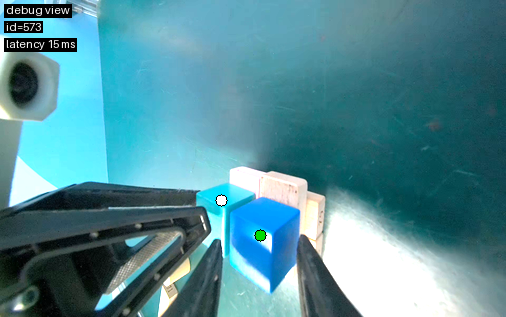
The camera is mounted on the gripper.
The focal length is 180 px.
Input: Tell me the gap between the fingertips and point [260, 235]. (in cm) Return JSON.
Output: {"estimate_cm": 1.4}
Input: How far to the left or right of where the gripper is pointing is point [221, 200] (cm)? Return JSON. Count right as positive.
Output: {"right_cm": -1.9}
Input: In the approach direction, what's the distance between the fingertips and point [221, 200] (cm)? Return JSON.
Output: {"estimate_cm": 2.4}
